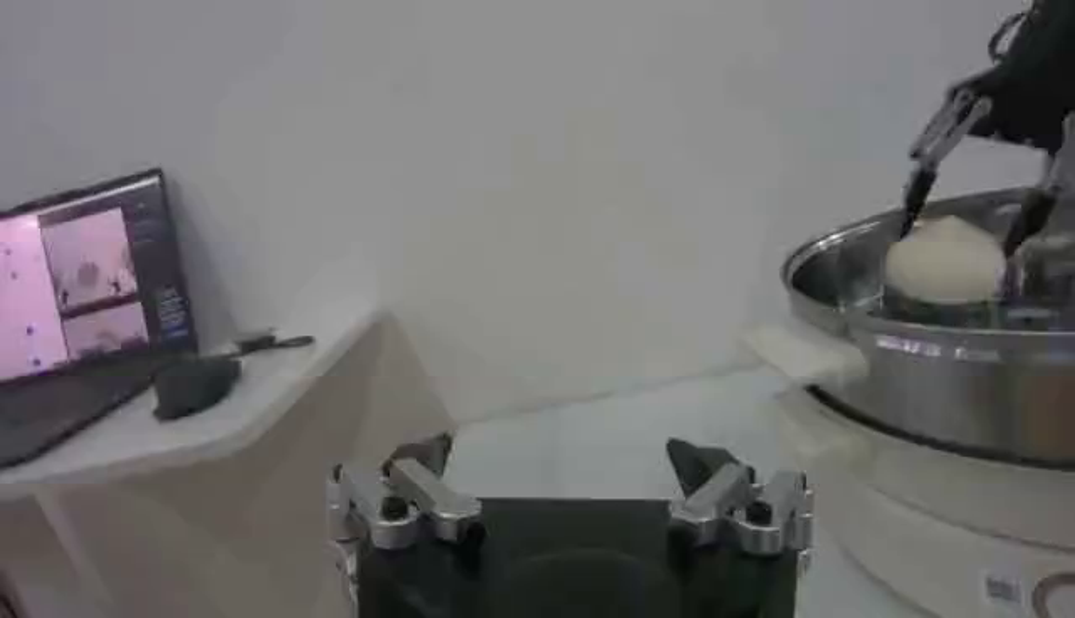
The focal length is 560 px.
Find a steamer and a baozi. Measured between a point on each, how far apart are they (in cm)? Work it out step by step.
Steamer: at (941, 363), depth ≈ 29.1 cm
Baozi: at (944, 262), depth ≈ 42.4 cm
Offset in the image plane ≈ 12.0 cm
Depth offset = 42.4 − 29.1 = 13.3 cm
Total distance = √(offset in the image plane² + depth offset²) = √(12.0² + 13.3²) = 17.9 cm
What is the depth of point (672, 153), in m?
0.683
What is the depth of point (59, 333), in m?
0.777
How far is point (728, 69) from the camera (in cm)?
64.6
